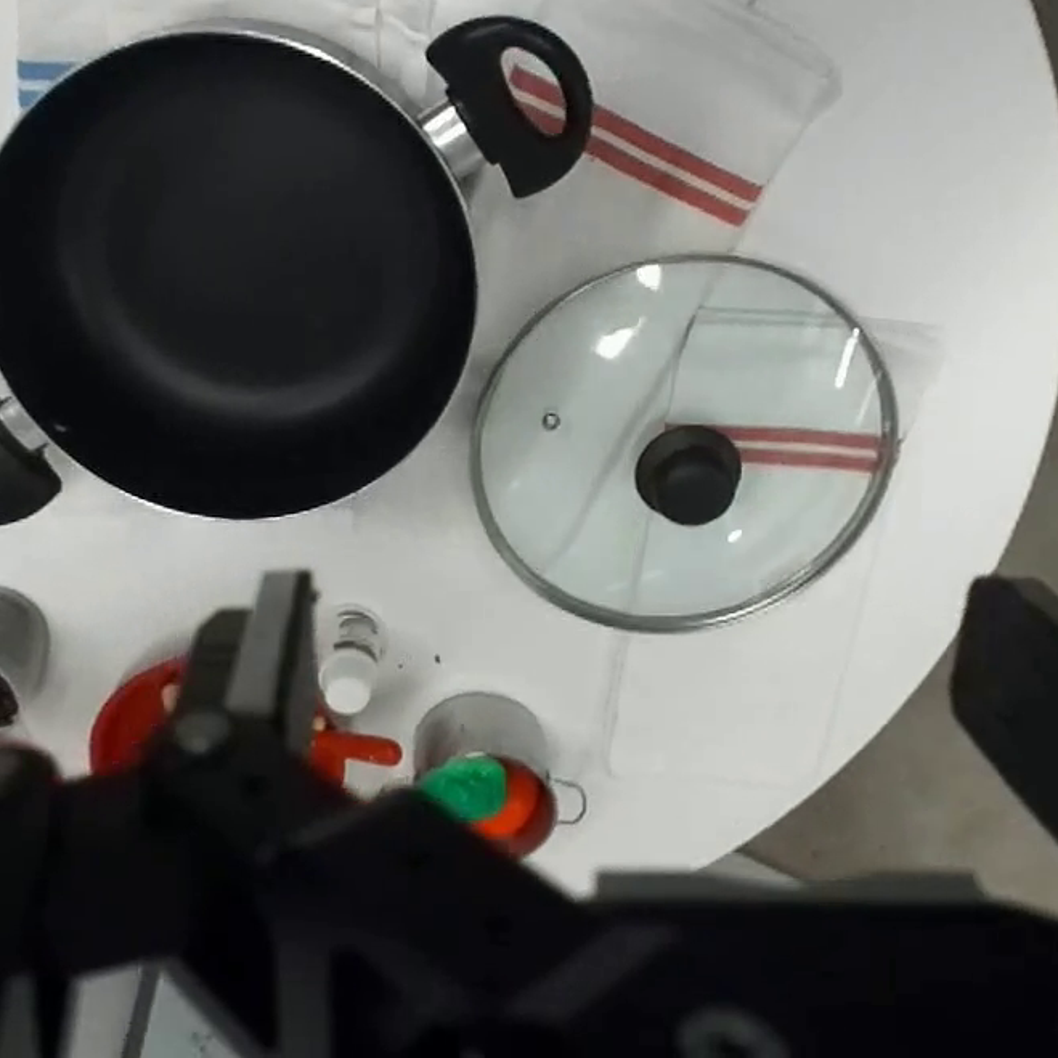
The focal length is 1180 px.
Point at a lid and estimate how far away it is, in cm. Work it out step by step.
Location: (689, 434)
Edges: (491, 537), (873, 346)
Size in the image = sqrt((873 - 491)^2 + (537 - 346)^2) = 427 px
Real size ≈ 25.1 cm
Depth = focal length * real size / size in the image = 1180 * 25.1 / 427 = 69.4 cm
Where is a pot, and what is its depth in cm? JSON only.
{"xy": [225, 276], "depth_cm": 67.4}
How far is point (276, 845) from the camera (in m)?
0.098
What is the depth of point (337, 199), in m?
0.652
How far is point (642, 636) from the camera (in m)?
0.789
